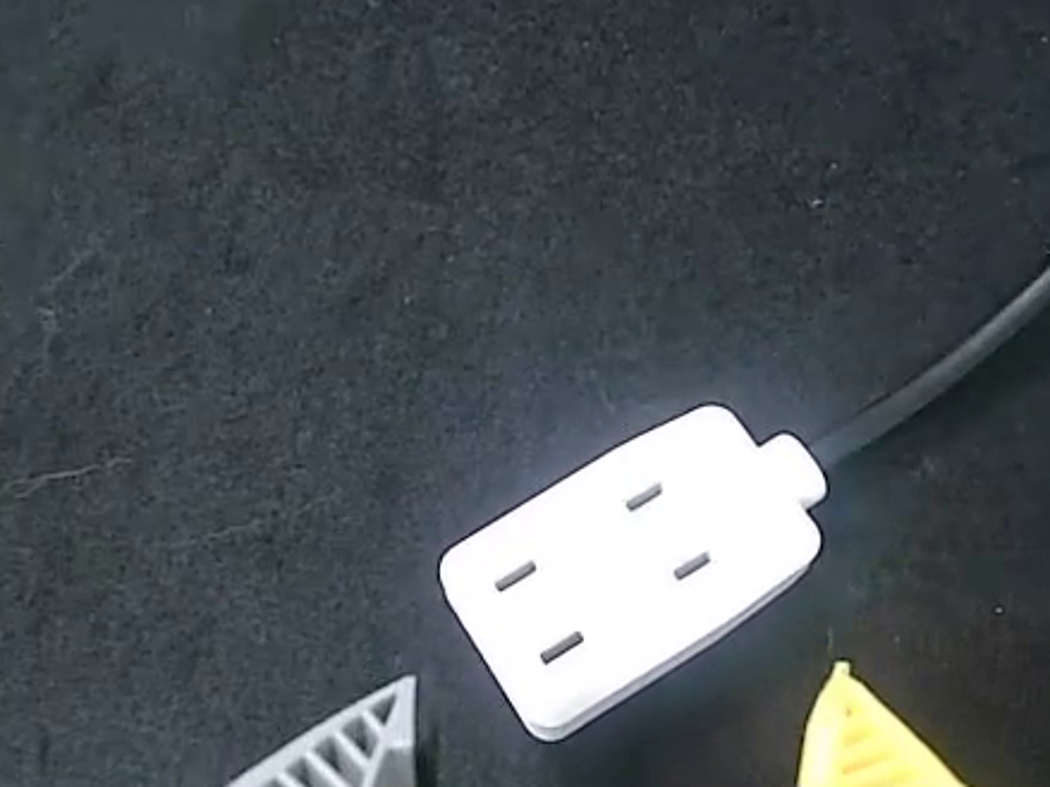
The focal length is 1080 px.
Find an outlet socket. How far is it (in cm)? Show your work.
Location: (632, 568)
Endpoints: (484, 657), (809, 454)
Span in the image = √((809 - 484)² + (657 - 454)²) = 383 px
Real span ≈ 5.5 cm
Depth = focal length · real span / span in the image = 1080 · 5.5 / 383 = 15.5 cm
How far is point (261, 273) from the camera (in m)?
0.188
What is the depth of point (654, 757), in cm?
16.3
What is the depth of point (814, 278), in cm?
17.9
